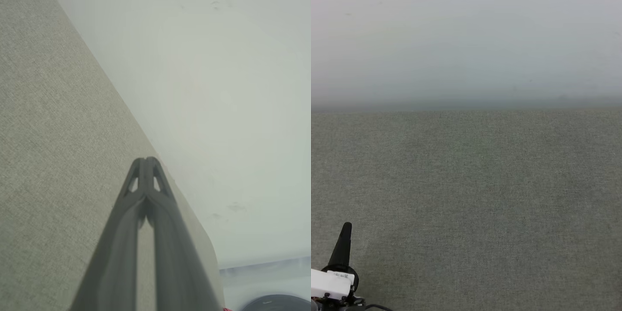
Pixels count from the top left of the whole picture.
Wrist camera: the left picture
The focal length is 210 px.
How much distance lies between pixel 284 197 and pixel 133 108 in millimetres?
681

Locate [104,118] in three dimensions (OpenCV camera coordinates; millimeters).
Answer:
(-77, -57, 319)

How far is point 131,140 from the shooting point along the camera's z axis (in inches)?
14.86

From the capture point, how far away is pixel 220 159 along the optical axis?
73.7 centimetres

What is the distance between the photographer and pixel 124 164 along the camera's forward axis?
32.2 centimetres

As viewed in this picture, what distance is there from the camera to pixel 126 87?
0.599 metres

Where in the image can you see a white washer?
(292, 280)

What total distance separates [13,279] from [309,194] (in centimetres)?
97.4

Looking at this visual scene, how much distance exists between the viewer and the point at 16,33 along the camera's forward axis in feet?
0.702

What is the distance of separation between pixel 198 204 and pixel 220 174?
0.180 m

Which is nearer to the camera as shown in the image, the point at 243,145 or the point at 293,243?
the point at 243,145

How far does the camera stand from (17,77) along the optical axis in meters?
0.196

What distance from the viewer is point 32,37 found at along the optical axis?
23.5cm

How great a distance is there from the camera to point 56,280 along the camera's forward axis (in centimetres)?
17.1

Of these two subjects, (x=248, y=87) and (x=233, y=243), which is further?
(x=233, y=243)

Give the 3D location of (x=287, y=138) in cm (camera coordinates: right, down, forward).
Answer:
(42.3, -5.4, 67.6)

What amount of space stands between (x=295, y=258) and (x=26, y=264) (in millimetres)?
1251

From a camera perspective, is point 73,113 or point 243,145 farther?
point 243,145
